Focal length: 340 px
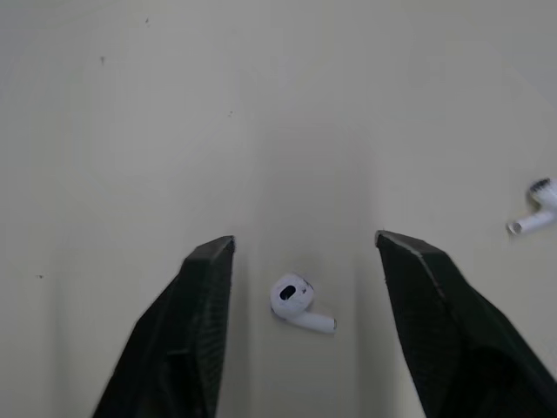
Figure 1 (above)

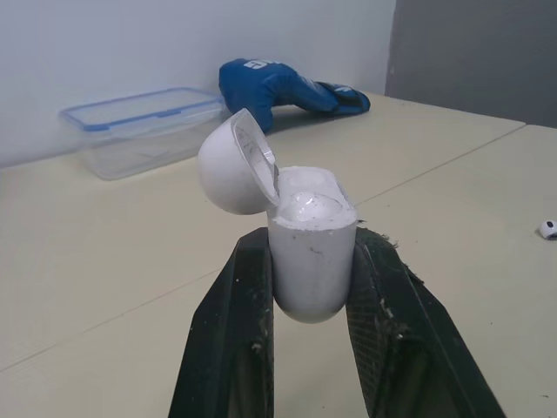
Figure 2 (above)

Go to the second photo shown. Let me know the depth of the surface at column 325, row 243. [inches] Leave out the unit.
2.9
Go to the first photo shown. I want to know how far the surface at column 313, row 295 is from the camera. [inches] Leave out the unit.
5.0
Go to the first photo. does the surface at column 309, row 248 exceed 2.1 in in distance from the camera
Yes.
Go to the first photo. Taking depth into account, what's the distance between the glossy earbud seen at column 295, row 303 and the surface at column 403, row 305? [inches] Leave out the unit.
1.9
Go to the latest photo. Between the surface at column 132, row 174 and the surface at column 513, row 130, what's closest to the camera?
surface at column 132, row 174
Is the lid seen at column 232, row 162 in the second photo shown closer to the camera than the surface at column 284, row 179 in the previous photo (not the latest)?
Yes.
